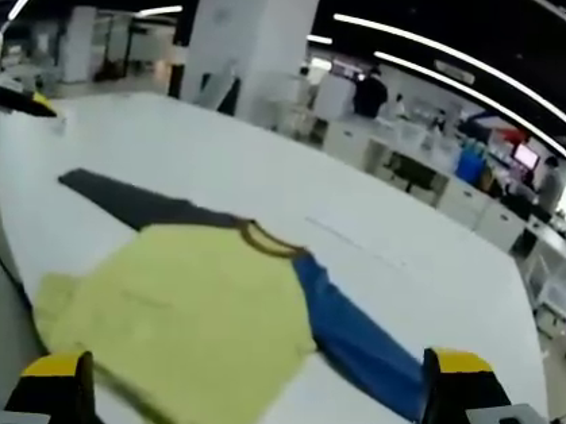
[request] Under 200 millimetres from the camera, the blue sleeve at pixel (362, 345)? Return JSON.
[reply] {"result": false}
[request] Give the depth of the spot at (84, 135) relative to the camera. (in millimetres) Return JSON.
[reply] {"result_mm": 789}
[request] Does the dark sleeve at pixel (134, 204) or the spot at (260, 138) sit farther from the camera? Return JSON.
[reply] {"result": "spot at (260, 138)"}
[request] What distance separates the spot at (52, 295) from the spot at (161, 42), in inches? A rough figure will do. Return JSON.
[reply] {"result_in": 269}
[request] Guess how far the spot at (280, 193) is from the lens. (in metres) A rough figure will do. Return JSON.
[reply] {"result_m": 0.75}
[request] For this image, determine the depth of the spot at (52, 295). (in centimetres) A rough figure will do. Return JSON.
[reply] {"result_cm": 28}
